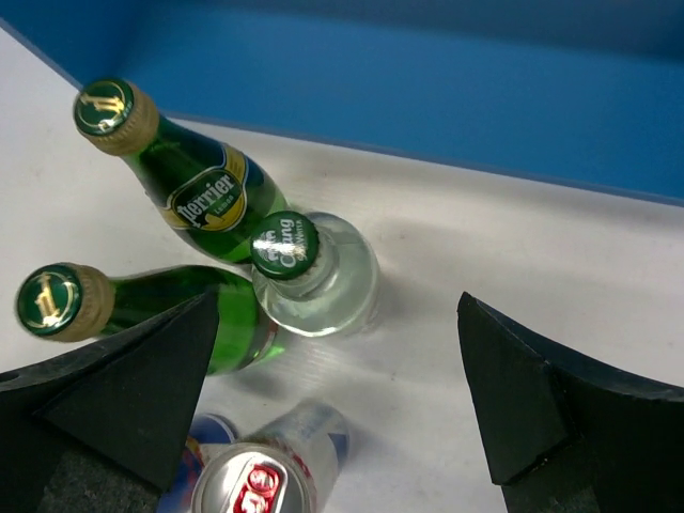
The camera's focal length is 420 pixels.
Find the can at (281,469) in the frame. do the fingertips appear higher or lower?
higher
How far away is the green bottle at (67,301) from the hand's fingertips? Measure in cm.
9.2 cm
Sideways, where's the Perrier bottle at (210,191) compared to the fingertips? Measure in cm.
6.6 cm left
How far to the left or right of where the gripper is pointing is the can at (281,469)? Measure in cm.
2.3 cm left
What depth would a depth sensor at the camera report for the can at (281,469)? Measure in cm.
17.2 cm
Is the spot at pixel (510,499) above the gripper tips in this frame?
no
